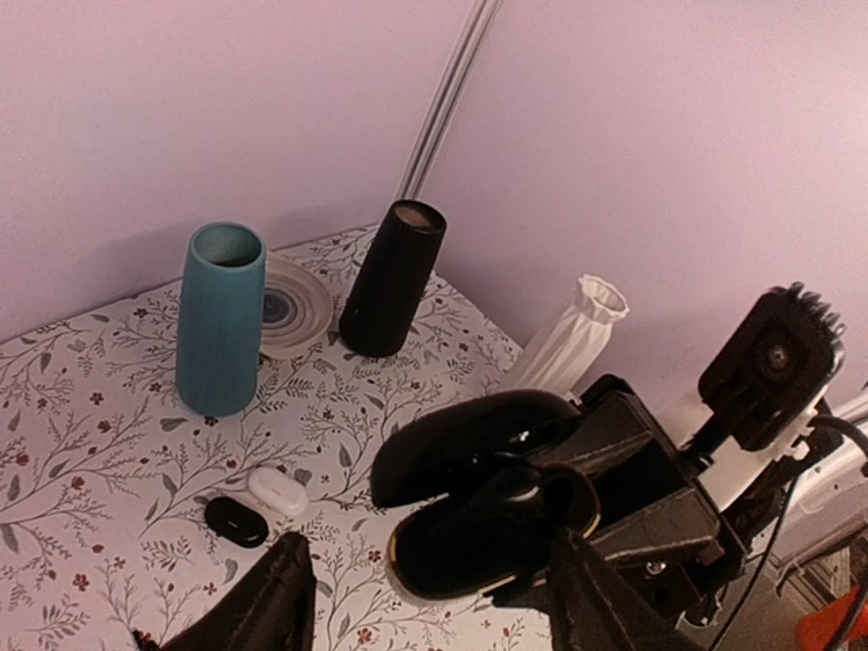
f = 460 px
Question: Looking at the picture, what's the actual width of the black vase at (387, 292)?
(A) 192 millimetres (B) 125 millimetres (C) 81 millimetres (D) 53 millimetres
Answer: (C)

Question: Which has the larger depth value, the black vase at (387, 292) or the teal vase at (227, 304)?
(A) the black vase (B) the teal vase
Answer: (A)

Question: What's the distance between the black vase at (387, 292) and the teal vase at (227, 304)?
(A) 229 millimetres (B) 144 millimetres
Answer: (A)

